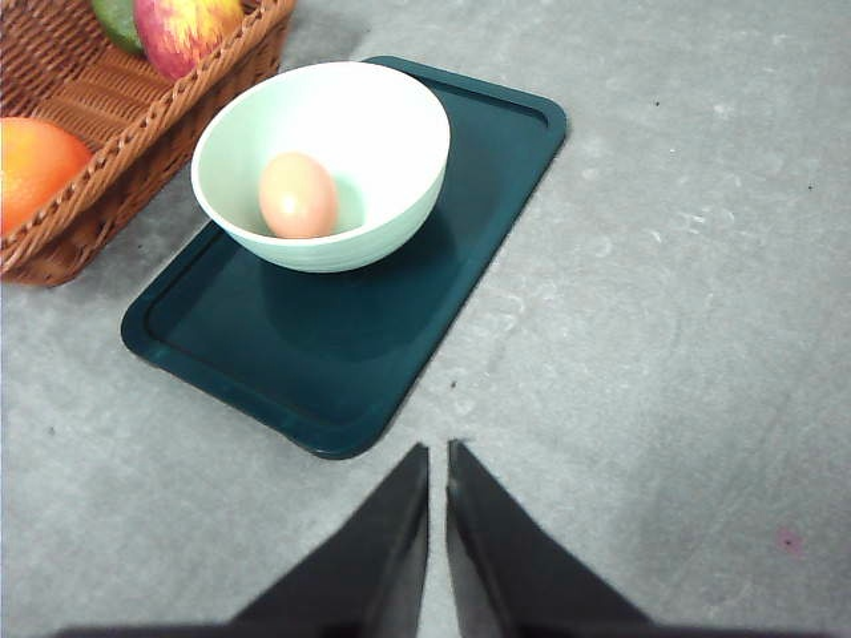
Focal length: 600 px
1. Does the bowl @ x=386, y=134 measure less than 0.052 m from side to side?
no
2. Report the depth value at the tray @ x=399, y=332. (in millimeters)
315 mm
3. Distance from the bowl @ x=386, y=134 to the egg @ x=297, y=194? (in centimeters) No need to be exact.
7 cm
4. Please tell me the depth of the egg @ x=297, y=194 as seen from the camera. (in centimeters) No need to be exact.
31 cm
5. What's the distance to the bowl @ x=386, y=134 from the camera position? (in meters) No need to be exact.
0.34 m
